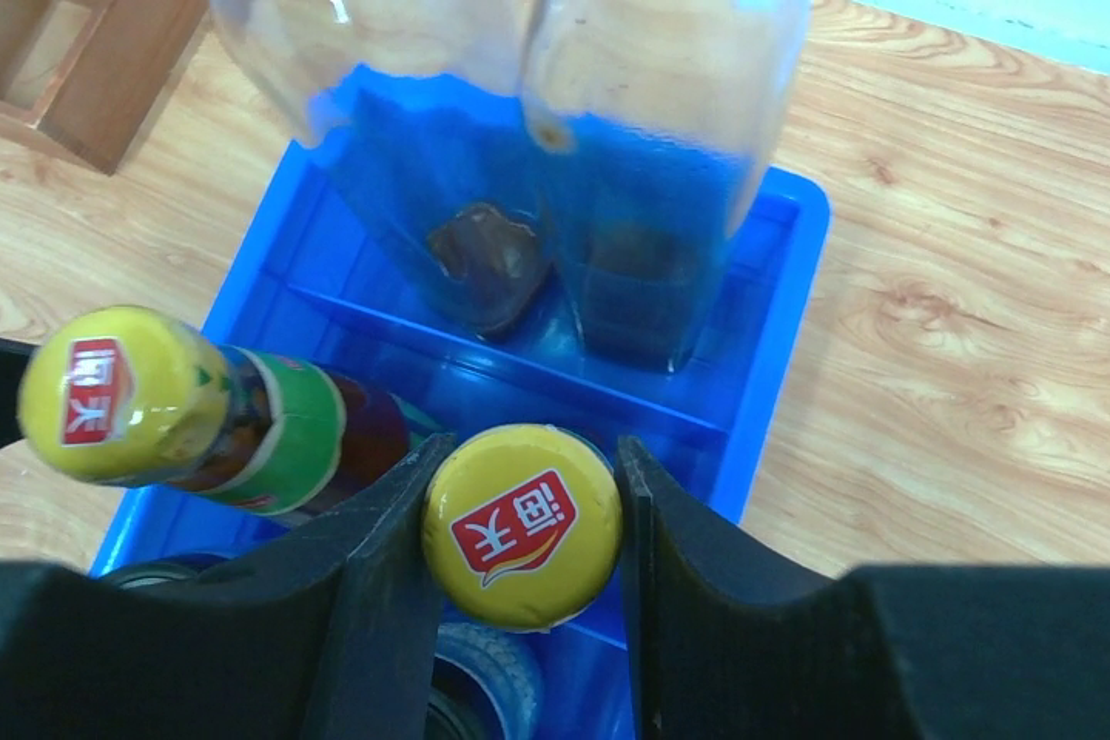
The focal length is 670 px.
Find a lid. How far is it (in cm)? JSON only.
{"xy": [524, 504], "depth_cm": 10.4}
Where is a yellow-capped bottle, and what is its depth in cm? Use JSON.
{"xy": [151, 404], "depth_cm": 11.5}
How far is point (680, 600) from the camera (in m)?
0.062
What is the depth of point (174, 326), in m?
0.123
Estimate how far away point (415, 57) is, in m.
0.141
